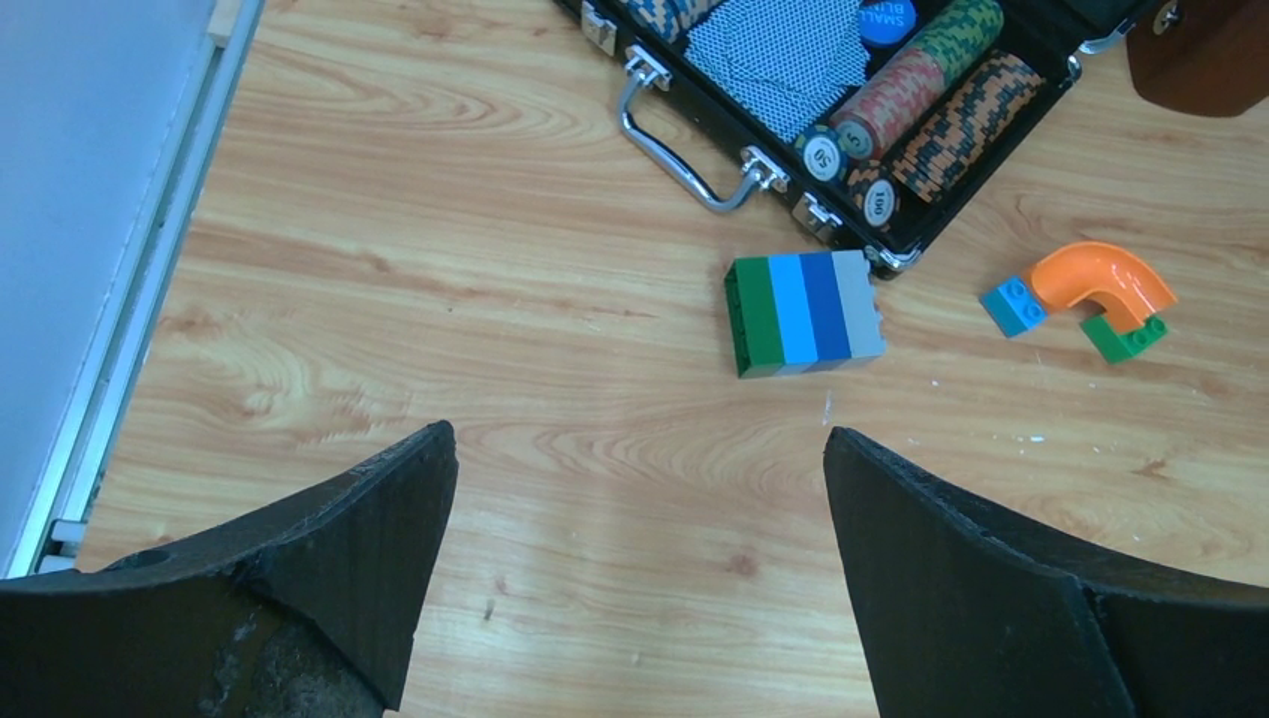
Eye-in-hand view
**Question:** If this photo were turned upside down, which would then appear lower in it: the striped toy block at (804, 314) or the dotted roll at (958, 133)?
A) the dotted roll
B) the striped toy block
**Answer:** A) the dotted roll

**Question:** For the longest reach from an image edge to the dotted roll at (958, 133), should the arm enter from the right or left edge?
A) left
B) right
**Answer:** A) left

